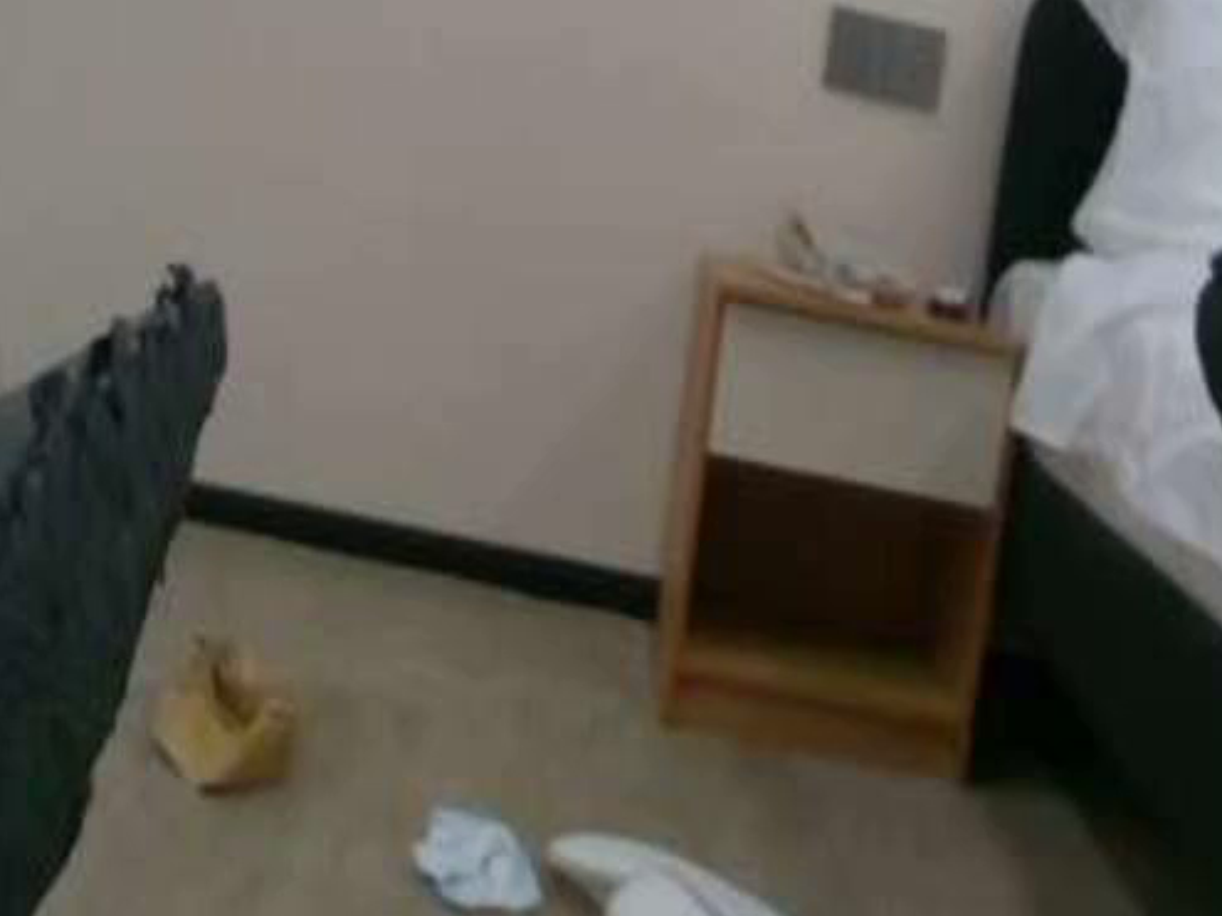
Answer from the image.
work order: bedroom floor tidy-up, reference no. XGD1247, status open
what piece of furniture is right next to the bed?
a small wooden nightstand is next to the bed.

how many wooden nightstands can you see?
there's one wooden nightstand.

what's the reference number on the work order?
it's XGD1247

Check whether the width of the bag at column 220, row 717 is under 30 cm. Write 1 for yes and 0 for no.
1

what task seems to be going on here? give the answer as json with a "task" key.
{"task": "probably tidying up a bedroom by picking things up off the floor"}

